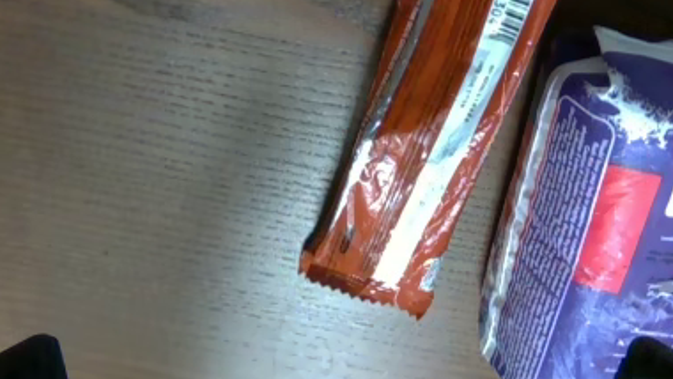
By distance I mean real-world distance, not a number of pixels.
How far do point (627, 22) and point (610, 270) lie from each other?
0.079m

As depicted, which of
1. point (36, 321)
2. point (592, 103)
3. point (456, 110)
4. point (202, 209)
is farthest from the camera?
point (36, 321)

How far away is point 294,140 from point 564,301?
0.331 ft

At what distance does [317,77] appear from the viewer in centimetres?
18.9

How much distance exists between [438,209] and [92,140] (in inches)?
4.88

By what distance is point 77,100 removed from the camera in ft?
0.647

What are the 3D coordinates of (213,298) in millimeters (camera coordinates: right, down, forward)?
(-51, 45, 243)

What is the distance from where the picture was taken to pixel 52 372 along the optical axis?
99mm

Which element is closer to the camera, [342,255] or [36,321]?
[342,255]

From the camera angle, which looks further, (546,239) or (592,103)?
(546,239)

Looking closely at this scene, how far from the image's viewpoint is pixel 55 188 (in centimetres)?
21.7

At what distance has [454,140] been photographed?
6.52 inches

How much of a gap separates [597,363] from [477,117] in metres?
0.084

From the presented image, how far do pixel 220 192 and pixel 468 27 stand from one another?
11.0cm

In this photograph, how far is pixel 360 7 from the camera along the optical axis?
0.177 m

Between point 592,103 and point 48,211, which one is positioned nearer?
point 592,103

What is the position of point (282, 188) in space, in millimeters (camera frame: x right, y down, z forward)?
(-20, -1, 213)

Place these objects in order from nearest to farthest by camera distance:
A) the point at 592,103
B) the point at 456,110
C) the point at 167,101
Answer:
the point at 592,103 → the point at 456,110 → the point at 167,101

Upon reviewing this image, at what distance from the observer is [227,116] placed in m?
0.198

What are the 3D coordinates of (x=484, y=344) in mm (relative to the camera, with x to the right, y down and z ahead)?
(55, 57, 215)

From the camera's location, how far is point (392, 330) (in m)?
0.249

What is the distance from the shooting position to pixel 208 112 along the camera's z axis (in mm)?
198

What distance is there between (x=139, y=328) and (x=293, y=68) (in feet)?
0.459
